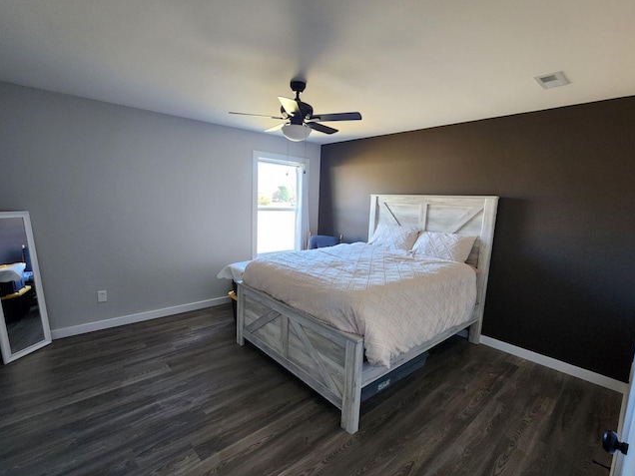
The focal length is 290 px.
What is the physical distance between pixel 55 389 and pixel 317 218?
158 inches

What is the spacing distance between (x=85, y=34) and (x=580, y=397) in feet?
14.7

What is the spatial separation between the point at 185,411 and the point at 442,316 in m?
2.17

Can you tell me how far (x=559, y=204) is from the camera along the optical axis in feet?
9.00

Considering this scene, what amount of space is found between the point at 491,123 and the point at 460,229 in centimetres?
121

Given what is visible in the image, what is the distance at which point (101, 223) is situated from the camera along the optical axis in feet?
10.3

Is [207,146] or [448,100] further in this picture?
[207,146]

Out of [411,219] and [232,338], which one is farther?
[411,219]

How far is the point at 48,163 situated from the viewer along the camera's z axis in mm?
2811

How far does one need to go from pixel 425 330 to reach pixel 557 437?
105 cm

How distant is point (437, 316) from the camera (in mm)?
2433

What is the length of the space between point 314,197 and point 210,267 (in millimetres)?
2210

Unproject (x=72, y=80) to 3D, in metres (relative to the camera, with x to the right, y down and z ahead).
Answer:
(-2.13, -1.37, 2.48)

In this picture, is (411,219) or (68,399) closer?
(68,399)

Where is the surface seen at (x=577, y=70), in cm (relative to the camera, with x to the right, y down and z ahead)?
(180, -116, 198)

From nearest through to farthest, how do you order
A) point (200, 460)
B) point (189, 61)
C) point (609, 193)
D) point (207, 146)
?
point (200, 460) → point (189, 61) → point (609, 193) → point (207, 146)

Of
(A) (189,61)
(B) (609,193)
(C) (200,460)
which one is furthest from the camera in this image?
(B) (609,193)

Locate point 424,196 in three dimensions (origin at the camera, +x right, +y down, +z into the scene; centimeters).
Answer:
(140, -55, 372)

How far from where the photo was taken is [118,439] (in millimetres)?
1807

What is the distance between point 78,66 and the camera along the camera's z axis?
7.25 feet

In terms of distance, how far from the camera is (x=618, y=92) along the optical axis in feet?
7.61

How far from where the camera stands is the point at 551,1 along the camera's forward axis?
1.34m

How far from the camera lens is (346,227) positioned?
488 centimetres
